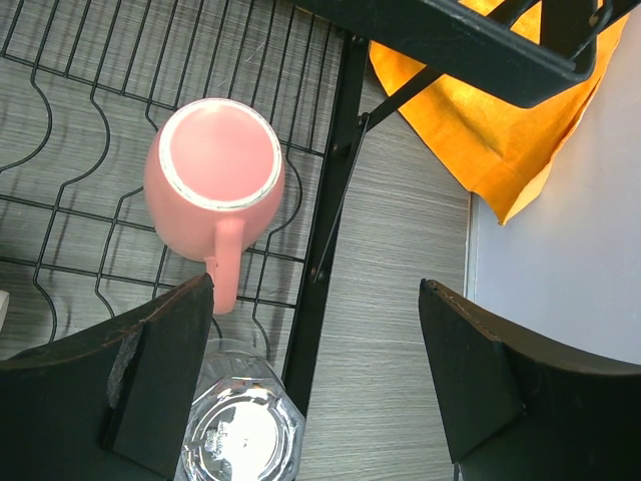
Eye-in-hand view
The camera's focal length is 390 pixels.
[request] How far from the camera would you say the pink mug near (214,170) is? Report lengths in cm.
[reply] 18.6 cm
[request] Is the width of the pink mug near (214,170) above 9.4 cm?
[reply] No
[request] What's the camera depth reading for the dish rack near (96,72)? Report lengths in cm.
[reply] 27.9 cm
